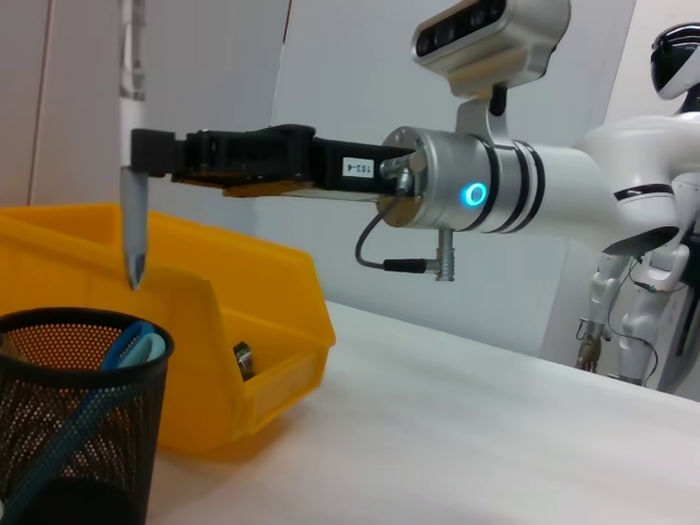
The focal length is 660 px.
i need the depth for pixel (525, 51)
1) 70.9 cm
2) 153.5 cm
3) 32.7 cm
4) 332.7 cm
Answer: 3
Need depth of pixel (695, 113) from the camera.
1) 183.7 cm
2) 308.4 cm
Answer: 1
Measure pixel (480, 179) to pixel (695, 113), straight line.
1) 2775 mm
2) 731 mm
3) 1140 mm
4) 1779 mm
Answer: 4
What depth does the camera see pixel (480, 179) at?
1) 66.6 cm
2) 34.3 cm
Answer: 2
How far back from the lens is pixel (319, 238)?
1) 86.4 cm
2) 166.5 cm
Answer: 1
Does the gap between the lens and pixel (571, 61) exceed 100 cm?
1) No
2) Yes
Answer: 1
